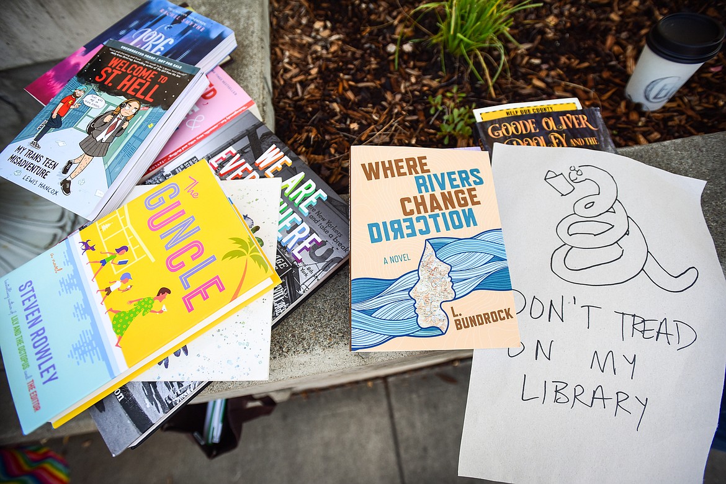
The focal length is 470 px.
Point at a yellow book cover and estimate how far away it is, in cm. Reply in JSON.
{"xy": [427, 252], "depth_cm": 45.0}
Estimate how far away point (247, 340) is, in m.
0.430
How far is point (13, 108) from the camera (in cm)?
55.7
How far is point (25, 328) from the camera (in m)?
0.425
